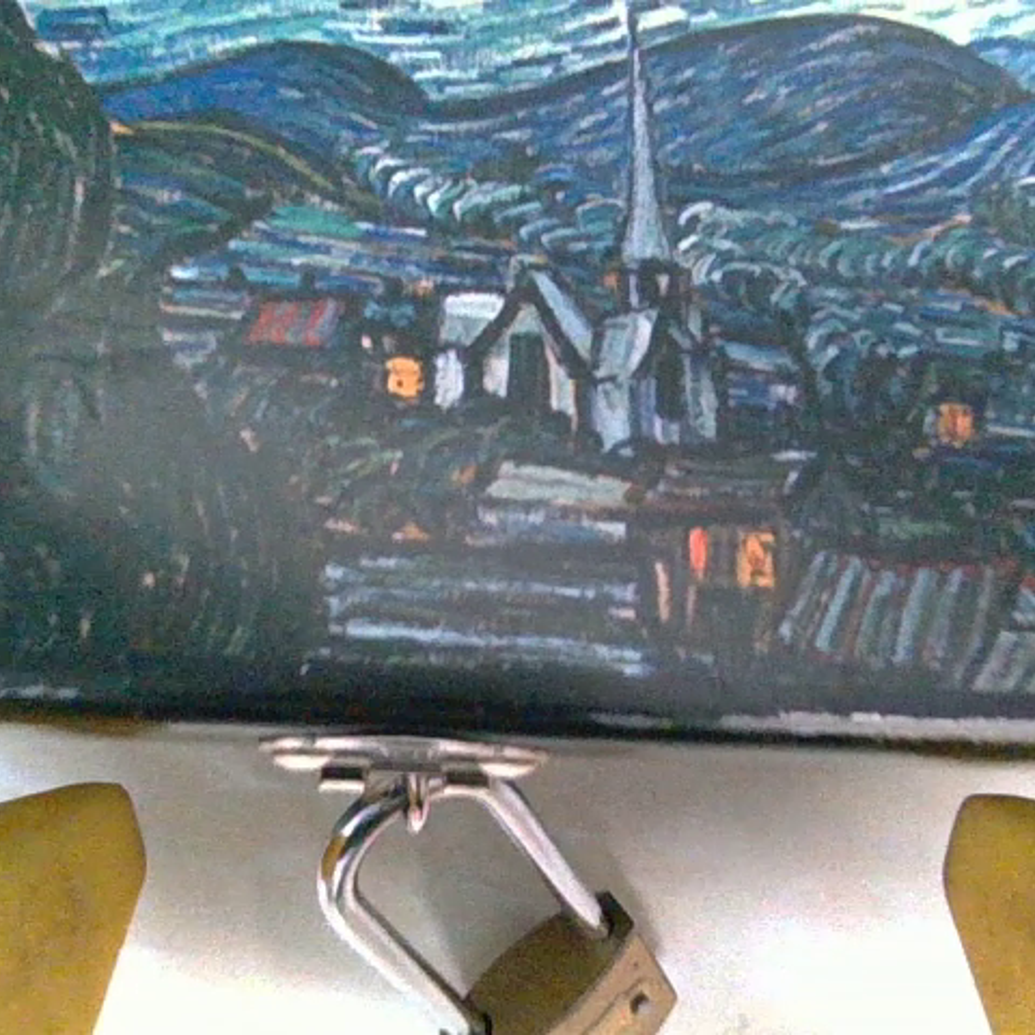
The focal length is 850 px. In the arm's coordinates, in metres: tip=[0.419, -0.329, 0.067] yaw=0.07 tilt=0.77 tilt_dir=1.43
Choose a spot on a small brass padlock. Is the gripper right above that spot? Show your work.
Small brass padlock: pixel (563, 982)
Spot straight below the gripper: (492, 818)
Gap right in the image ≈ 0.010 m
Gap up in the image ≈ -0.022 m
Image right, in the arm's axes = (cos(yaw), sin(yaw)) = (cos(0.07), sin(0.07)) = (0.998, 0.070)
Image up, in the arm's axes = (-sin(yaw), cos(yaw)) = (-0.070, 0.998)
Move = gap right × image right + gap up × image up = 0.010 × (0.998, 0.070) + (-0.022) × (-0.070, 0.998) = (0.012, -0.021) m
New position = tip + move = (0.419, -0.329) + (0.012, -0.021) = (0.431, -0.350) m
Length of the move = √(0.012² + (-0.021)²) = 0.024 m
Lined up (within 0.02 m)? 0.024 ≥ 0.02, so no
